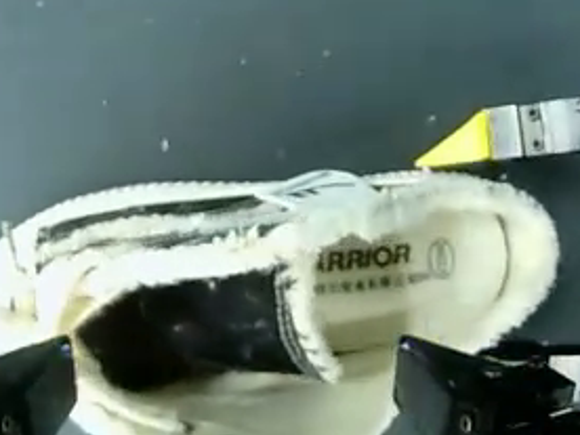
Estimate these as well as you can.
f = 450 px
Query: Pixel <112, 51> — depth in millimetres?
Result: ~207 millimeters
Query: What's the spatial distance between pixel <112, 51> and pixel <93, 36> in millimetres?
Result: ~16 millimeters
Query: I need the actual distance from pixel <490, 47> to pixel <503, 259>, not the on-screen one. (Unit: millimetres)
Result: ~109 millimeters
